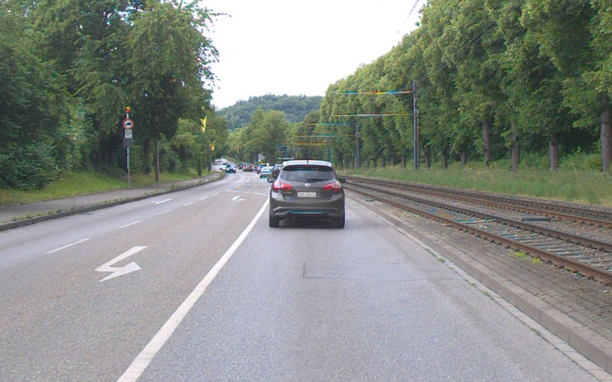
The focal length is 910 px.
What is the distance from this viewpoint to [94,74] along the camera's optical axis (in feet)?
179

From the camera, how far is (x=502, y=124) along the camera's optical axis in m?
62.1

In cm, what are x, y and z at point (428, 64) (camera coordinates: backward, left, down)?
(-7713, -1041, -1024)

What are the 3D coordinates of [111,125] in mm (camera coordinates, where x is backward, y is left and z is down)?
(-56640, 11965, -3884)

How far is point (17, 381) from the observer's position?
633cm

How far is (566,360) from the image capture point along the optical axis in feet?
23.1

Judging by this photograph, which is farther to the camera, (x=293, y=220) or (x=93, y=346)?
(x=293, y=220)

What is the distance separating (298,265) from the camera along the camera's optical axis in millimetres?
13376

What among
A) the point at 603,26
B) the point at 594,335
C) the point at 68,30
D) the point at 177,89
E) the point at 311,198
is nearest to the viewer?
the point at 594,335

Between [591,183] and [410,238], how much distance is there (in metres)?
18.0

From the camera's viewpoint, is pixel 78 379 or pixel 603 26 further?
pixel 603 26

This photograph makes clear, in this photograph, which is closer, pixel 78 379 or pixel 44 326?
pixel 78 379

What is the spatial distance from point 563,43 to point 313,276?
30.9m

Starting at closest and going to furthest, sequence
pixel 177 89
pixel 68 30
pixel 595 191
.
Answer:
pixel 595 191 → pixel 68 30 → pixel 177 89

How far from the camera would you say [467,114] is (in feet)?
216

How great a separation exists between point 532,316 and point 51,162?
32.3m

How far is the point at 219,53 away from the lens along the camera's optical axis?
58.8 m

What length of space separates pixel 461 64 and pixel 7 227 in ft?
153

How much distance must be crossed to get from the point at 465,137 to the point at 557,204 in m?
40.4

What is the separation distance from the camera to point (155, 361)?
22.7 feet

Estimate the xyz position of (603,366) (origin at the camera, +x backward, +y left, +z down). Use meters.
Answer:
(-6.93, -2.27, 1.27)

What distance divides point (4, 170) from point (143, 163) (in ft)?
130

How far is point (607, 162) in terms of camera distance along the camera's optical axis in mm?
40580
